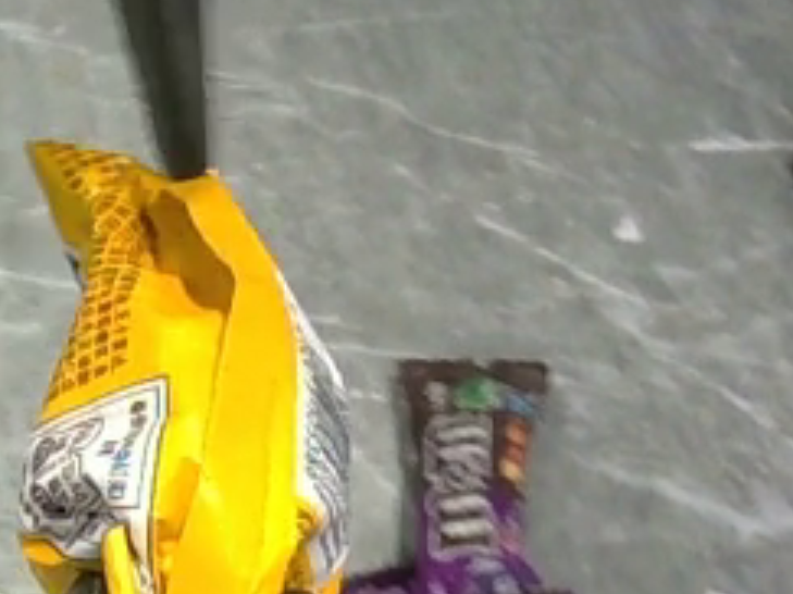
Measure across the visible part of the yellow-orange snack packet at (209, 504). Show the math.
Physical size: about 3.9 cm
Opposite edges: (20, 499), (347, 508)
Size in the image = sqrt((347 - 20)^2 + (508 - 499)^2) = 327 px
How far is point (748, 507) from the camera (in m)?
0.513
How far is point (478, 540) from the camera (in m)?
0.454
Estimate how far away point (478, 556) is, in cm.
45.2
